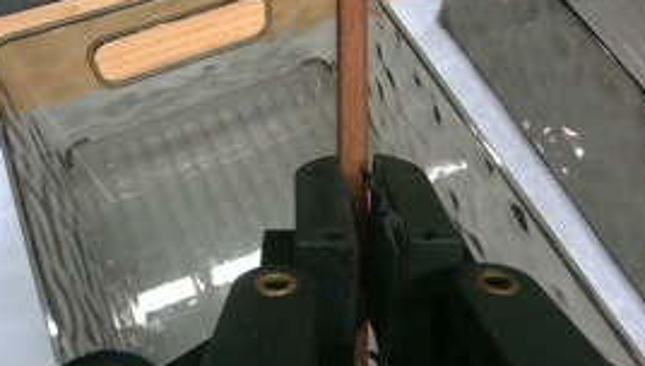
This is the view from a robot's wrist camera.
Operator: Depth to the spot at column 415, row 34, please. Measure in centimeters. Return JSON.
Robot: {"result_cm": 31.1}
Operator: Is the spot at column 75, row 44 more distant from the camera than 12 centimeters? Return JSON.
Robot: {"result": true}
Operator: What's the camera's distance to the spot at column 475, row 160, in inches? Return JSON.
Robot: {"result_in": 7.7}
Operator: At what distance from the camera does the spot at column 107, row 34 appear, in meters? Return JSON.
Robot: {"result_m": 0.217}
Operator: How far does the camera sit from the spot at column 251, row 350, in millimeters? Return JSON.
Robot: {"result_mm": 60}
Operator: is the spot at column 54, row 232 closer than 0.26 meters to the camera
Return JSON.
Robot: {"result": true}
